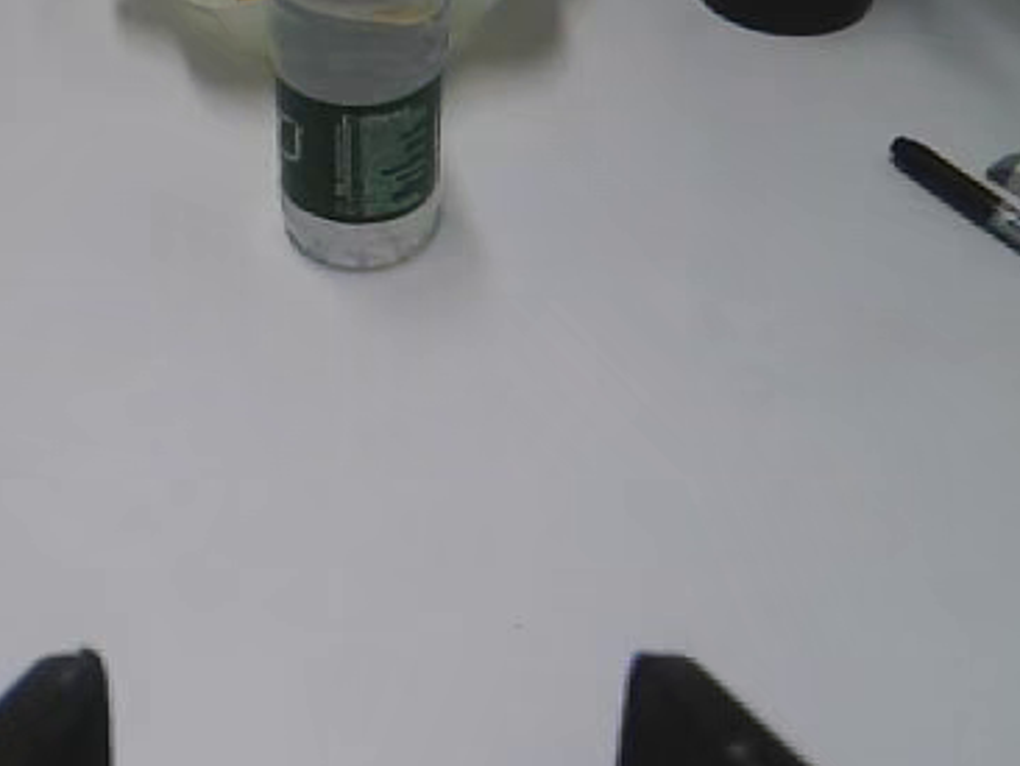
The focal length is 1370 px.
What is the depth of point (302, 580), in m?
0.41
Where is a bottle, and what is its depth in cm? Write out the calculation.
Location: (358, 1)
Endpoints: (271, 18), (447, 18)
Size in pixels = 447 - 271 = 176 px
Physical size: about 5.6 cm
Depth = focal length * physical size / size in pixels = 1370 * 5.6 / 176 = 43.6 cm
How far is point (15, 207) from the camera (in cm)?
52.7
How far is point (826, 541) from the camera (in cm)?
42.1
